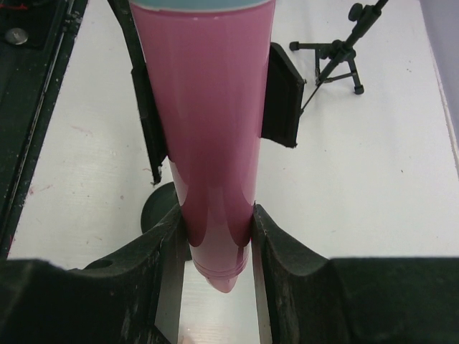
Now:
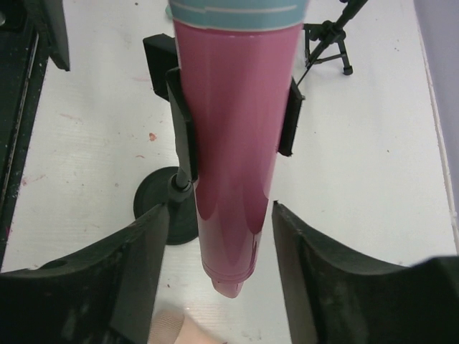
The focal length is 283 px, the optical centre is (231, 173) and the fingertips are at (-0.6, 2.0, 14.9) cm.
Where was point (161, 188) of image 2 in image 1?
[168, 203]
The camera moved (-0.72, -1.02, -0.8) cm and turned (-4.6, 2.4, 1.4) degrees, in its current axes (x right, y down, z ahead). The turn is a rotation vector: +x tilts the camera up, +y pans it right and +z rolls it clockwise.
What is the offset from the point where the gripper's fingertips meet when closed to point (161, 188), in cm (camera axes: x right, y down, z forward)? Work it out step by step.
Same point in image 1: (168, 203)
Lens distortion: small
Without the rotation = (168, 203) rotated by (4.6, -2.4, -1.4) degrees = (156, 182)
Shift in y = 182 - 188 = -6 px, too small to triangulate
Estimated depth ~ 39.4 cm
Right of the camera ~ -9.9 cm
Down from the camera ~ 2.0 cm
From the fingertips = (right, down, depth) - fingertips = (-9.9, 2.0, 39.4) - (-0.6, 2.0, 14.9) = (-9.3, 0.0, 24.5) cm
Would the fingertips close on that exact spot? no
